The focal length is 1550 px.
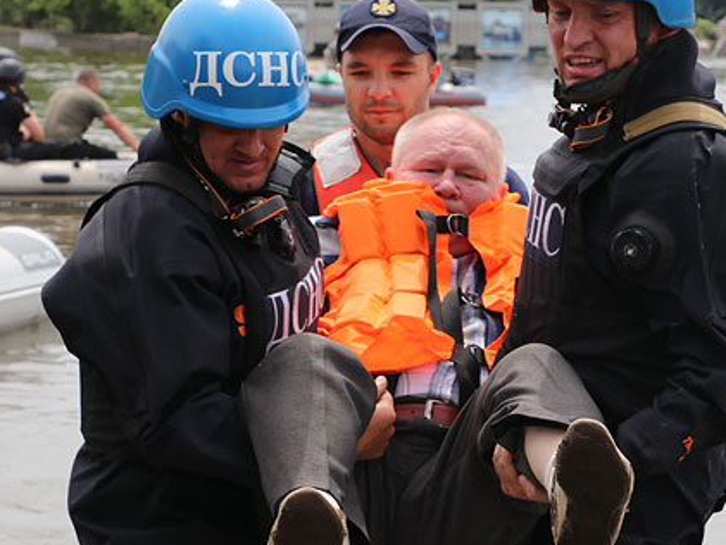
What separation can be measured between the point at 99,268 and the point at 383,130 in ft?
5.46

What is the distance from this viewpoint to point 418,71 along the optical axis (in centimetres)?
423

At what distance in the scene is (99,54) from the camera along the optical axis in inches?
2418

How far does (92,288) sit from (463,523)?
82cm

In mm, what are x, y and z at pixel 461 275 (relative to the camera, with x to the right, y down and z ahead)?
(220, 6, 3463)

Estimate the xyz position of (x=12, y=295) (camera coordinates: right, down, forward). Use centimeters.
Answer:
(-207, 14, 920)

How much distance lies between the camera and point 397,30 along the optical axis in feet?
13.6

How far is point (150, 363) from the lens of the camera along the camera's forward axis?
258cm

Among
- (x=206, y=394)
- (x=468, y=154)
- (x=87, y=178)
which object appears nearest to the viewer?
(x=206, y=394)

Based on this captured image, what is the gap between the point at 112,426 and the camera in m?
2.73

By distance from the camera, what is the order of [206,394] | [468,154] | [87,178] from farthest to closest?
[87,178] → [468,154] → [206,394]

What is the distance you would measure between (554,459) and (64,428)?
5.12 metres

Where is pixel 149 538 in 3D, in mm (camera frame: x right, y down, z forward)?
(-376, 469, 2735)

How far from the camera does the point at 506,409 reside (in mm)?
2631

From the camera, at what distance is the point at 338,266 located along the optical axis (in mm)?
3363

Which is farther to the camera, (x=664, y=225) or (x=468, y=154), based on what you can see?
(x=468, y=154)

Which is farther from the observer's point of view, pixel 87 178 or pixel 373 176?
pixel 87 178

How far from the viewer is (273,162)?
9.36 feet

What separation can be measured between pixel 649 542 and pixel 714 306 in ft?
1.55

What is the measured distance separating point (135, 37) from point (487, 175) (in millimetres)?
64152

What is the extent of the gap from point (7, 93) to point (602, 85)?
12341 millimetres

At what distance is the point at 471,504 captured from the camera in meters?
2.84

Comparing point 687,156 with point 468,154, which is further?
point 468,154
